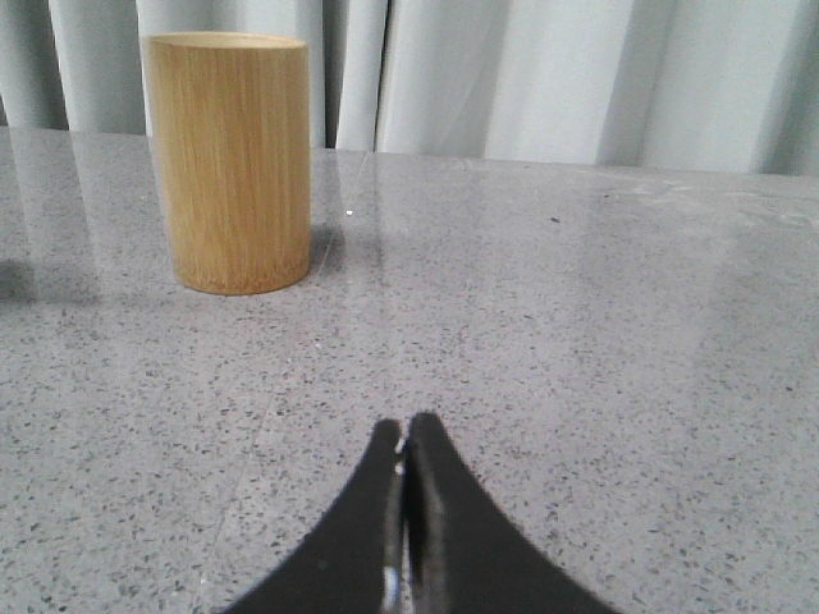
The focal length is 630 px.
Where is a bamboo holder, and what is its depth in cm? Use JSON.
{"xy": [228, 90], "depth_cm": 30.0}
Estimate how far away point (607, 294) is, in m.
0.378
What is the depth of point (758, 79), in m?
0.633
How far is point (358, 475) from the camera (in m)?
0.090
